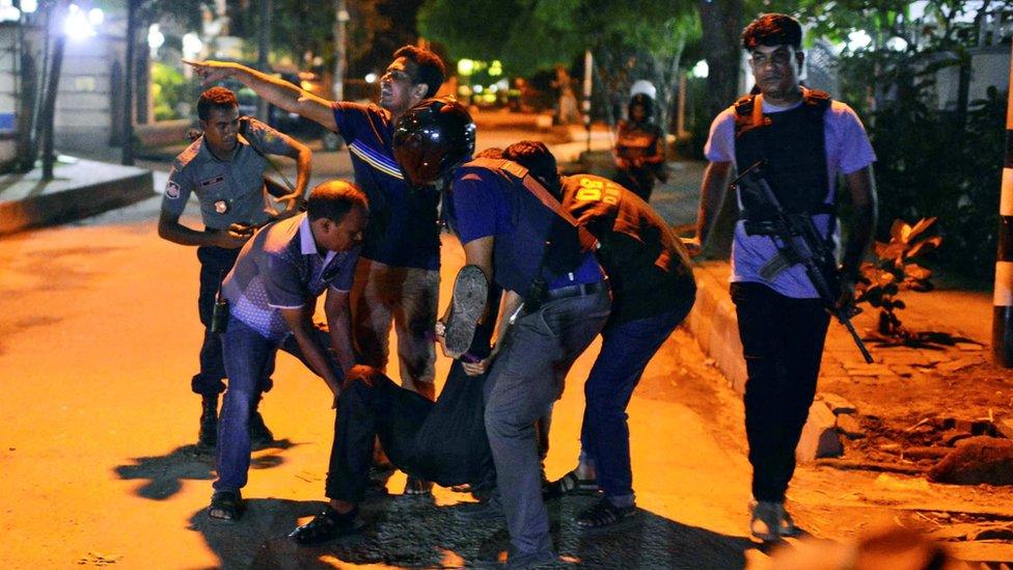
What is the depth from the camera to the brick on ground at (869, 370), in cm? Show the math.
Edges: (845, 371), (892, 371)
Actual size parallel to the image plane ≈ 26.6 cm
Apparent size = 892 - 845 = 47 px
Focal length ≈ 1350 px
Distance from the camera = focal length * actual size / apparent size = 1350 * 26.6 / 47 = 764.0 cm
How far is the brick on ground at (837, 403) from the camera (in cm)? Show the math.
Edges: (817, 395), (856, 413)
Actual size parallel to the image plane ≈ 21.3 cm
Apparent size = sqrt((856 - 817)^2 + (413 - 395)^2) = 43 px
Distance from the camera = focal length * actual size / apparent size = 1350 * 21.3 / 43 = 668.7 cm
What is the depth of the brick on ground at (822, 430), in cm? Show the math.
Edges: (819, 400), (819, 458)
Actual size parallel to the image plane ≈ 27.5 cm
Apparent size = 458 - 400 = 58 px
Distance from the camera = focal length * actual size / apparent size = 1350 * 27.5 / 58 = 640.1 cm
